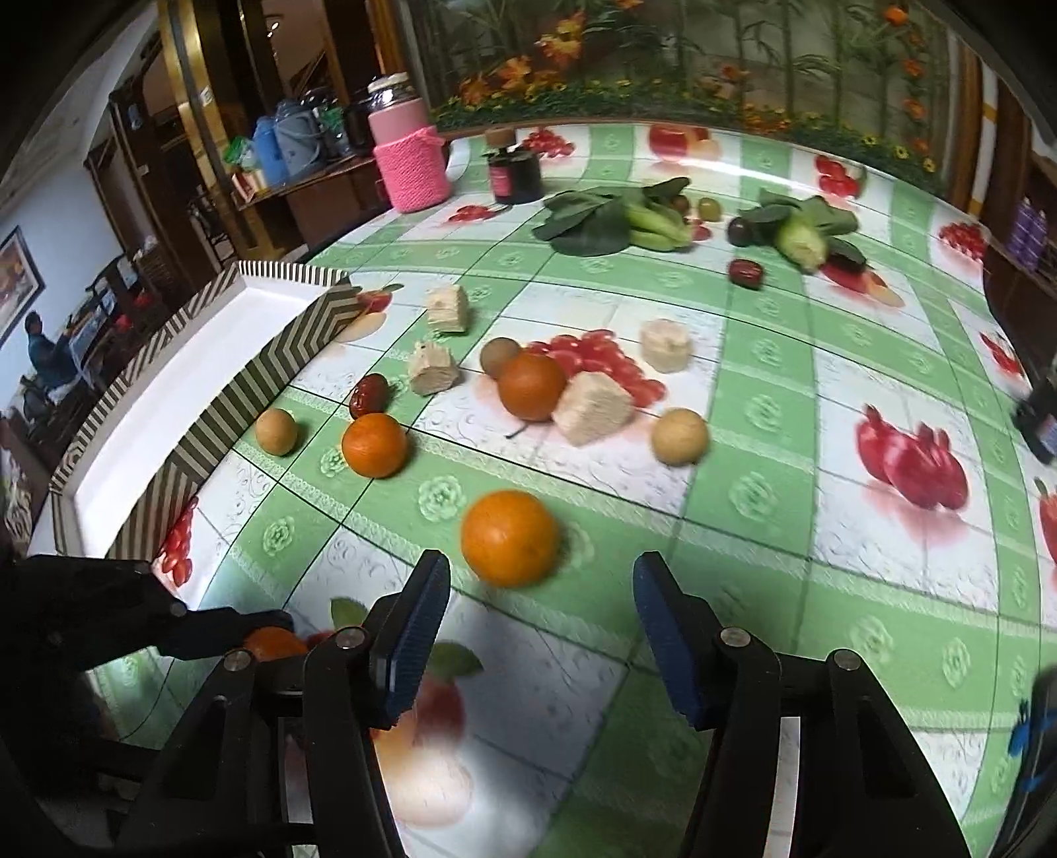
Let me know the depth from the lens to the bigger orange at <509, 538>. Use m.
0.125

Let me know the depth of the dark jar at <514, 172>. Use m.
0.347

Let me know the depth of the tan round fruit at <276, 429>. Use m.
0.186

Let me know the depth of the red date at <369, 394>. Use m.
0.195

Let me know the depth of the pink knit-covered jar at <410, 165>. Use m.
0.365

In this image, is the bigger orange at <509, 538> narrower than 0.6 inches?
No.

